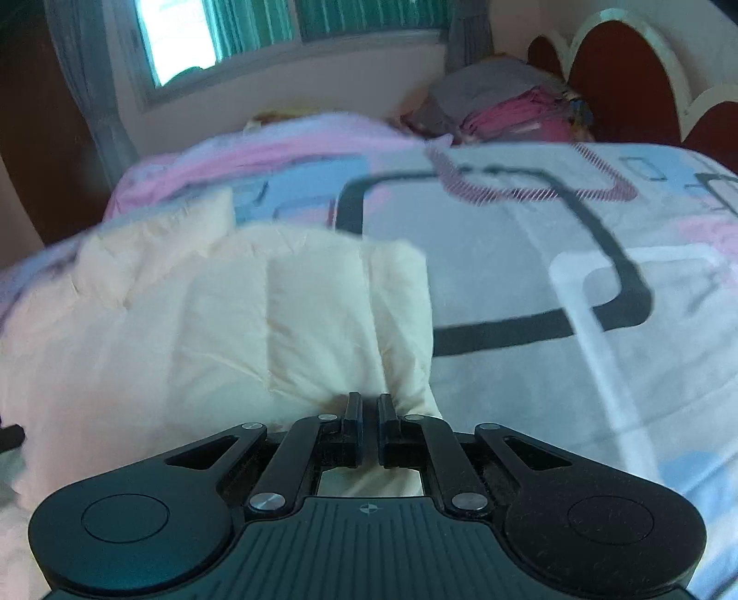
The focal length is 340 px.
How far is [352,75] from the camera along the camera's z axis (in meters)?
1.32

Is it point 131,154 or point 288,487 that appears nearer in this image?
point 288,487

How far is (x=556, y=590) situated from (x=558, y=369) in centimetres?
16.1

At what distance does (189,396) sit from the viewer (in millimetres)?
138

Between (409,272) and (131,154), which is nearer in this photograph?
(409,272)

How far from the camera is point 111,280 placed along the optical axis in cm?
25.4

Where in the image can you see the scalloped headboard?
(618,69)

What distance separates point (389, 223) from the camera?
289 mm

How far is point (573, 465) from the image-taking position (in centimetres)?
6.4

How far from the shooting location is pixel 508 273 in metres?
0.23

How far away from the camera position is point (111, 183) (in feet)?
4.30

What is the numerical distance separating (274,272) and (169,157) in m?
1.06

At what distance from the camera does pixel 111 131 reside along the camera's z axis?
1.15m

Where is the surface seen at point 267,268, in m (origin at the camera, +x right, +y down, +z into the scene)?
(-0.064, -0.032, 0.201)

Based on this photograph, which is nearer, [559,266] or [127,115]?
[559,266]

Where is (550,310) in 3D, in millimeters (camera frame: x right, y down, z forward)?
(115, -7, 202)

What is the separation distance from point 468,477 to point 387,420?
0.04 meters

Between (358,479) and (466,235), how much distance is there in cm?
21.4
